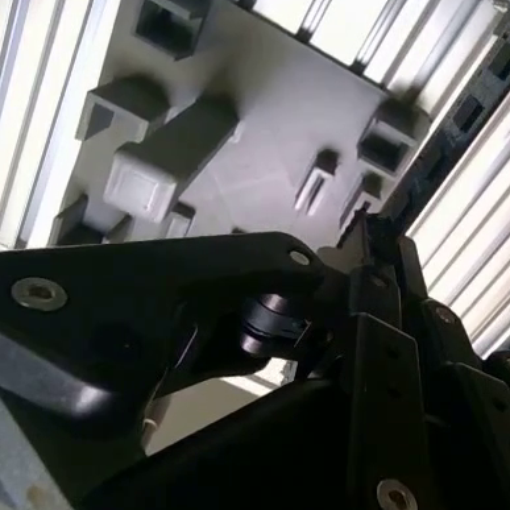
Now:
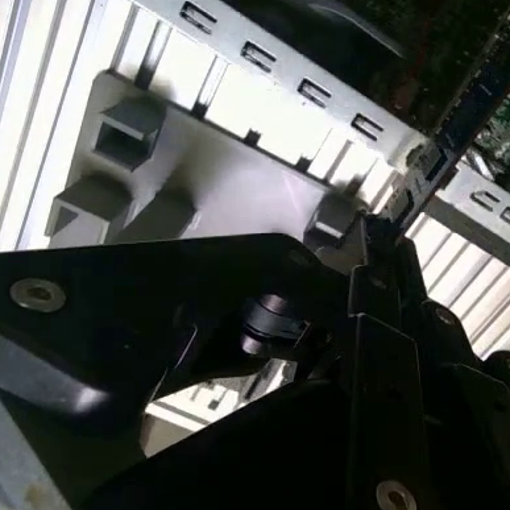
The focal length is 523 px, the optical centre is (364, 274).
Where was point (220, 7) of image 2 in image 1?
out of view
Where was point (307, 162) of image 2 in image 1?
[362, 65]
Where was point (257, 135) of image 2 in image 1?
[309, 32]
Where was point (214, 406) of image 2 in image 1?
hidden
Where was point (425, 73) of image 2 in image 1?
out of view
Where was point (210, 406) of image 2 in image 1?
hidden
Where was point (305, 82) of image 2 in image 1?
out of view
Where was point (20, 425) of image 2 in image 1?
on the gripper
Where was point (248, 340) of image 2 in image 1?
on the gripper
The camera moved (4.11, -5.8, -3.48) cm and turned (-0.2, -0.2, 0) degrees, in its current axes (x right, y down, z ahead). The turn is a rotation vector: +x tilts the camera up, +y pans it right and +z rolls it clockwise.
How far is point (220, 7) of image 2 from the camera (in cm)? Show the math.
Match in image 1: out of view, so can't triangulate
Estimated depth ~ 17.0 cm
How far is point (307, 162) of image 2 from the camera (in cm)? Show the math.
Match in image 1: (362, 65)
Lens distortion: small
With the camera's turn undone = (362, 65) rotated by (0.2, 0.2, 0) degrees = (364, 63)
Disparity in y = 63 - 162 = -99 px
Pixels from centre = 63 - 274 = -211 px
Depth = (focal length * move down - pixels from centre * move ahead) / disparity = (523 * (-5.8) - (-211) * (-3.48)) / (-99) = (-3033.4 - 734.28) / (-99) = -3767.68 / (-99) = 38.1 cm
